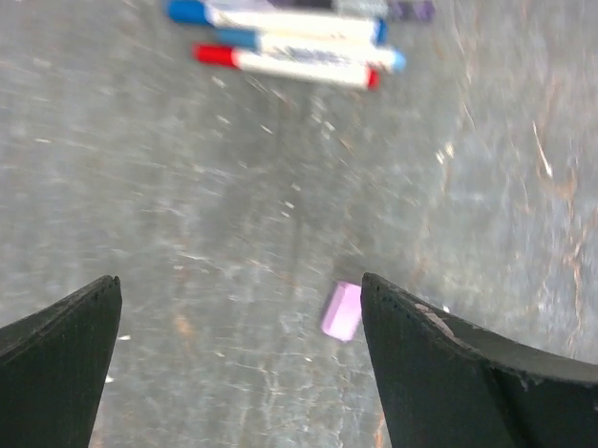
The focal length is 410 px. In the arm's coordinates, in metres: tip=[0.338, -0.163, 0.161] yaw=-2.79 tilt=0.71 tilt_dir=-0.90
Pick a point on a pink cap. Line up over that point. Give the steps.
Pink cap: at (343, 315)
Where the gripper would land: (298, 211)
Error right in the image: about 0.035 m
Error up in the image: about -0.070 m
Image right, in the arm's axes = (cos(yaw), sin(yaw)) = (cos(-2.79), sin(-2.79)) = (-0.939, -0.344)
Image up, in the arm's axes = (-sin(yaw), cos(yaw)) = (0.344, -0.939)
Move = error right * image right + error up * image up = 0.035 * (-0.939, -0.344) + (-0.070) * (0.344, -0.939) = (-0.057, 0.054) m
New position = tip + move = (0.338, -0.163) + (-0.057, 0.054) = (0.281, -0.109) m
Length of the move = sqrt((-0.057)^2 + 0.054^2) = 0.079 m
Lined up before moving (within 0.02 m)? 0.079 >= 0.02, so no
